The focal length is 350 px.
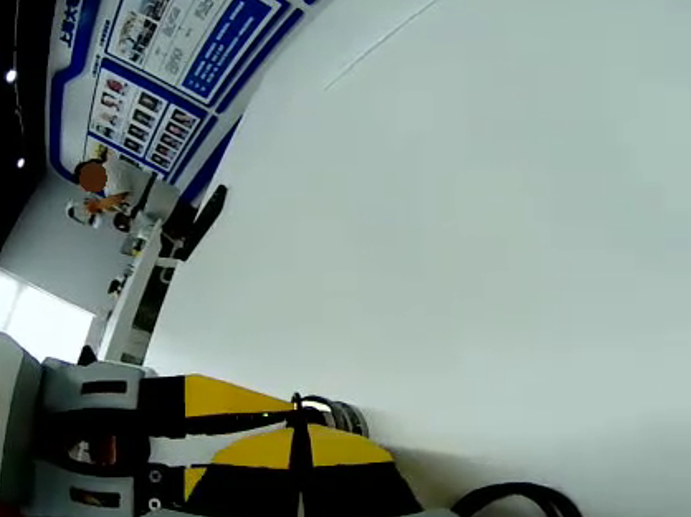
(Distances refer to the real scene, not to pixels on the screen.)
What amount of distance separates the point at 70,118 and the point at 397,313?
3.840m

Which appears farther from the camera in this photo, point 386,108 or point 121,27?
point 121,27

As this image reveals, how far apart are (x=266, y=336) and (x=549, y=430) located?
0.195m

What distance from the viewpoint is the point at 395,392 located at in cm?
13.5

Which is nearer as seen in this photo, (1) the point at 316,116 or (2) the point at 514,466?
(2) the point at 514,466

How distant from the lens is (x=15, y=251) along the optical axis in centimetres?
282.8

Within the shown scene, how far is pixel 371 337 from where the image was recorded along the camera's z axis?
6.32 inches

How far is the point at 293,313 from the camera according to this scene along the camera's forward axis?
225 millimetres

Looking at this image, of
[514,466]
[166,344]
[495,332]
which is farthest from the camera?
[166,344]

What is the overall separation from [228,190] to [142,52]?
2337mm

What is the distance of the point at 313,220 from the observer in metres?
0.262

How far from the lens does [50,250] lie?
313.7 centimetres

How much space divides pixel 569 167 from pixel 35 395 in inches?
9.93

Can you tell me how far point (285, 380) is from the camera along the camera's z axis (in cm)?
19.6

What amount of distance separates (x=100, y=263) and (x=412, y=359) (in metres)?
4.511

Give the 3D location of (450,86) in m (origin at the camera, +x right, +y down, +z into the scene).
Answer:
(0.069, -0.108, 0.198)

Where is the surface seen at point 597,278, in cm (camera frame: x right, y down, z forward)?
(8.1, 0.6, 9.1)

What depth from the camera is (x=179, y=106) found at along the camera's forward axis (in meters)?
2.433

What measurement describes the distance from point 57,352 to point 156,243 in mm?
2717

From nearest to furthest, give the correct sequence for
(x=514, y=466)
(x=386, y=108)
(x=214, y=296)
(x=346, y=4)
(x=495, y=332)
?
(x=514, y=466) < (x=495, y=332) < (x=386, y=108) < (x=214, y=296) < (x=346, y=4)

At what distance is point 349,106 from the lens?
0.311 meters

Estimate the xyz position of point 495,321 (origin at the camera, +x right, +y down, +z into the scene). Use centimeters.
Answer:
(5.4, 2.2, 11.6)

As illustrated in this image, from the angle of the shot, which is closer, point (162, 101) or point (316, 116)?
point (316, 116)
